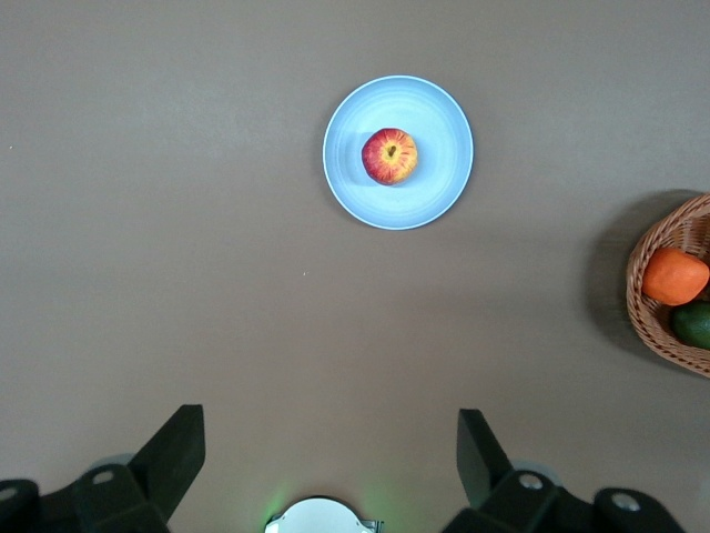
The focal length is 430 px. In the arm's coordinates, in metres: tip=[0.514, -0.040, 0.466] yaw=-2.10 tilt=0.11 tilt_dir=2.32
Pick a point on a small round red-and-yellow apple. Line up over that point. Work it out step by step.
Small round red-and-yellow apple: at (391, 149)
Spot straight below the gripper: (361, 252)
Offset right in the picture ≈ 0.042 m
Offset up in the picture ≈ 0.139 m
Picture right, in the arm's axes = (cos(yaw), sin(yaw)) = (cos(-2.10), sin(-2.10)) = (-0.505, -0.863)
Picture up, in the arm's axes = (-sin(yaw), cos(yaw)) = (0.863, -0.505)
Move = offset right × picture right + offset up × picture up = 0.042 × (-0.505, -0.863) + 0.139 × (0.863, -0.505) = (0.099, -0.106) m
Target = tip + move = (0.514, -0.040) + (0.099, -0.106) = (0.613, -0.146) m
Length of the move = √(0.099² + (-0.106)²) = 0.145 m
Lined up already (within 0.02 m)? 0.145 ≥ 0.02, so no
